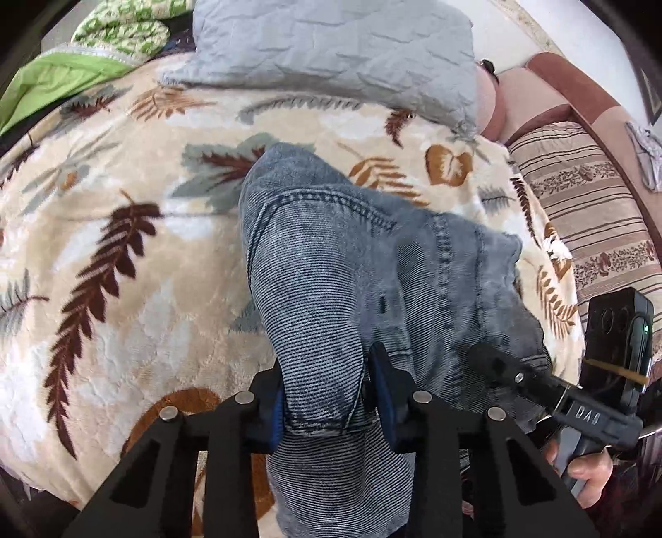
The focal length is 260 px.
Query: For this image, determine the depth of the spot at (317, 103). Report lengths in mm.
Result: Around 335 millimeters.
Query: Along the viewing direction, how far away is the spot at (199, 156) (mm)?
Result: Approximately 221 millimeters.
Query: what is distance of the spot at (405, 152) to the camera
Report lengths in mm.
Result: Close to 347 millimeters.
